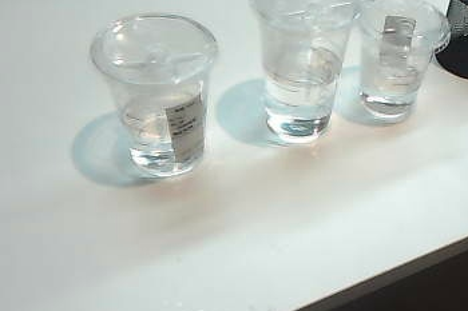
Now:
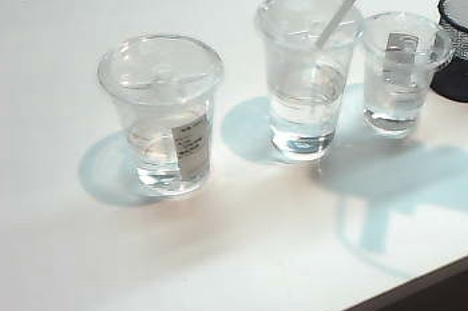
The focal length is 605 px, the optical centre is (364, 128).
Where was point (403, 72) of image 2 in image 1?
[400, 55]
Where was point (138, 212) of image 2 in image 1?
[131, 193]
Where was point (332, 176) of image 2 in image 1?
[327, 159]
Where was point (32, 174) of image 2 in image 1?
[25, 153]
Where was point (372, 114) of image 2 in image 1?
[368, 97]
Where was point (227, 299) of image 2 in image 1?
[221, 280]
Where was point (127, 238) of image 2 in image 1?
[121, 218]
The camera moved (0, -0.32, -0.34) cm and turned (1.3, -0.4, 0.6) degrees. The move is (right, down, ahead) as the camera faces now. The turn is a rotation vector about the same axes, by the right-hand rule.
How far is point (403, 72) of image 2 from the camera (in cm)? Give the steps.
Same point in image 1: (400, 55)
Lens distortion: small
Corrected for the turn = (400, 55) rotated by (-1.3, 0.4, -0.6) degrees = (403, 68)
Parallax in y = 68 − 72 = -4 px, too small to triangulate
Depth by eye ≈ 58.4 cm
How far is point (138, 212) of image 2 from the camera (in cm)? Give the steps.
Same point in image 1: (131, 193)
Lens distortion: small
Corrected for the turn = (131, 193) rotated by (-1.3, 0.4, -0.6) degrees = (136, 209)
Parallax in y = 209 − 212 = -3 px, too small to triangulate
Depth by eye ≈ 53.5 cm
